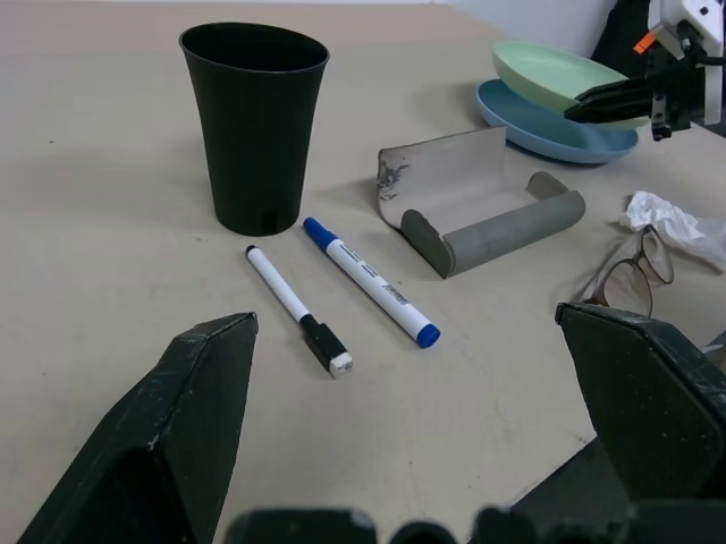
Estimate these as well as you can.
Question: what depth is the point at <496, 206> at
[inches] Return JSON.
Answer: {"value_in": 13.9}

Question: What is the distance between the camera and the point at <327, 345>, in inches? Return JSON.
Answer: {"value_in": 8.7}

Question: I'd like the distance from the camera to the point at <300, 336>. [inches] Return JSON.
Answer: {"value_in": 9.2}

